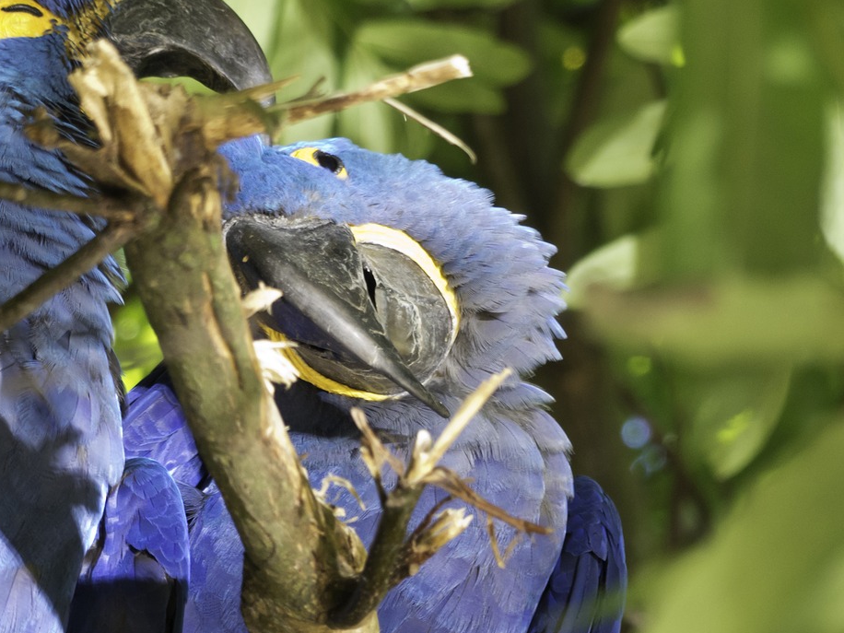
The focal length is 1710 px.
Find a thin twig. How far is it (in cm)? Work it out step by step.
Pixel: (406, 500)
Opposite edges: (347, 625), (506, 368)
Size in pixels = √((506 − 347)² + (625 − 368)²) = 302 px
Physical size ≈ 10.0 cm
Depth = focal length × physical size ÷ size in pixels = 1710 × 10.0 ÷ 302 = 56.6 cm
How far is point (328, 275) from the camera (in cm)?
78.0
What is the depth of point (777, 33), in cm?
49.1
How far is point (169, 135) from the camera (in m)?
0.53
